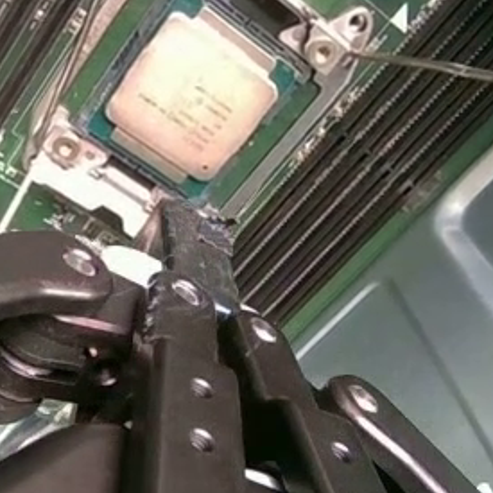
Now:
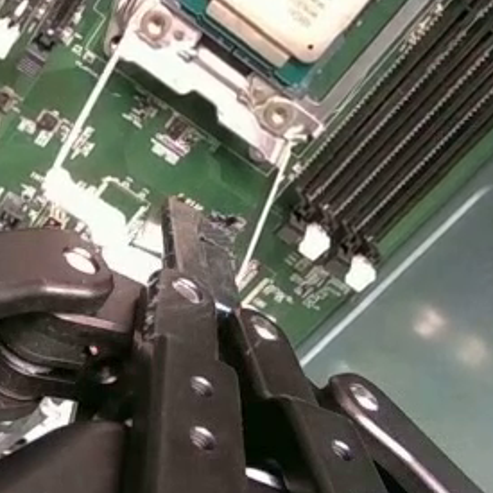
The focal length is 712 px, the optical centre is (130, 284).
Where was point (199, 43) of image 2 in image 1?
[108, 163]
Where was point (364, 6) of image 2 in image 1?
[253, 131]
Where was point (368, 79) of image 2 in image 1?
[262, 190]
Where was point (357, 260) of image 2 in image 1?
hidden
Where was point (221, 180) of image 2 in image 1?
hidden
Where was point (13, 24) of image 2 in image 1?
out of view
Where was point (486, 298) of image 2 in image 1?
hidden
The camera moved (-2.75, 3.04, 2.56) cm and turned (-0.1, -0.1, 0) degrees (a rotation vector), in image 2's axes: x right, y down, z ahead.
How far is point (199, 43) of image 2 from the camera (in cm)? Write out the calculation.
Match in image 1: (108, 163)
Lens distortion: small
Corrected for the turn = (108, 163) rotated by (0.1, 0.1, 0) degrees = (109, 162)
Parallax in y = 162 - 43 = 119 px
Pixels from centre = 162 - 284 = -122 px
Depth = (focal length · move down - pixels from centre · move ahead) / parallax = (712 · 3.04 - (-122) · 2.56) / 119 = (2164.48 - (-312.32)) / 119 = 2476.8 / 119 = 20.8 cm
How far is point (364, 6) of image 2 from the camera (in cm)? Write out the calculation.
Match in image 1: (253, 131)
Lens distortion: small
Corrected for the turn = (253, 131) rotated by (0.1, 0.1, 0) degrees = (254, 130)
Parallax in y = 130 - 6 = 124 px
Pixels from centre = 130 - 284 = -154 px
Depth = (focal length · move down - pixels from centre · move ahead) / parallax = (712 · 3.04 - (-154) · 2.56) / 124 = (2164.48 - (-394.24)) / 124 = 2558.72 / 124 = 20.6 cm
